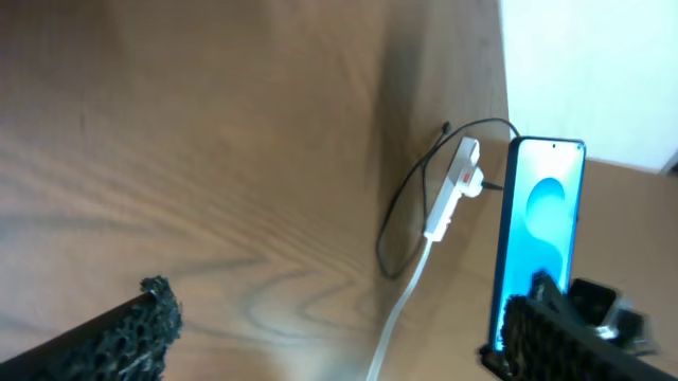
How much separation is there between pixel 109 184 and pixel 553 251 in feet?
0.990

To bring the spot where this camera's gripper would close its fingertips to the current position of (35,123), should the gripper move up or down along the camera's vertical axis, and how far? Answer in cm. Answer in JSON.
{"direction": "up", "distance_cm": 6.4}

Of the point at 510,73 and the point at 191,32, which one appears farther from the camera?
the point at 510,73

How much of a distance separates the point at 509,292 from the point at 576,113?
738mm

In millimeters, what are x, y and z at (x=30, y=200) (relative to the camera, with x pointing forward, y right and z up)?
(161, -147, -5)

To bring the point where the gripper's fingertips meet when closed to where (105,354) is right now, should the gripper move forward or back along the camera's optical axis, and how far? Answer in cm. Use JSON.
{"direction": "back", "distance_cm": 2.4}

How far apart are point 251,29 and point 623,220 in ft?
3.342

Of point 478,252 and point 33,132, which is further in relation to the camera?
point 478,252

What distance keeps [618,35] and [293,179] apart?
0.606 meters

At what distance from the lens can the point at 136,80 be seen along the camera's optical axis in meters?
0.181

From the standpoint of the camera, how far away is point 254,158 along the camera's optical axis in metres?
0.264

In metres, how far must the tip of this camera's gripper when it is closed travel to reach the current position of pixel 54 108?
0.162

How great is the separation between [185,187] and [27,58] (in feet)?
0.333

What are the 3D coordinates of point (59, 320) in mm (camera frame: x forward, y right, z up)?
(188, -156, -72)

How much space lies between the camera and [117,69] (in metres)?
0.172

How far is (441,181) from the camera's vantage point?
65.2 centimetres

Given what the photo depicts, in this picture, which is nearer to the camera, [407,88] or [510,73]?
[407,88]

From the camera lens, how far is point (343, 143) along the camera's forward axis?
1.159 feet

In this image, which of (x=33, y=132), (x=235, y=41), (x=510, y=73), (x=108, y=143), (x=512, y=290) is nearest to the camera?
(x=33, y=132)

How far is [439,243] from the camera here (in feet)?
2.539

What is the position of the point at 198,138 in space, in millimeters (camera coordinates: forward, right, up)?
(221, -92, 34)

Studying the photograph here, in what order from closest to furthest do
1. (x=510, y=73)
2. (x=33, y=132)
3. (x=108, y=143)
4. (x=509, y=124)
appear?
(x=33, y=132), (x=108, y=143), (x=510, y=73), (x=509, y=124)

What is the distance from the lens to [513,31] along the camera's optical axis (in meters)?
0.642

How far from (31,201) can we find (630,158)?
115.1 centimetres

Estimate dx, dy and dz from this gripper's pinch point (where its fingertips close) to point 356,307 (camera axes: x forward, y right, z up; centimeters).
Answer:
(42.4, 2.3, -14.3)

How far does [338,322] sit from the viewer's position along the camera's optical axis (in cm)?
48.3

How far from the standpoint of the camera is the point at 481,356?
0.306m
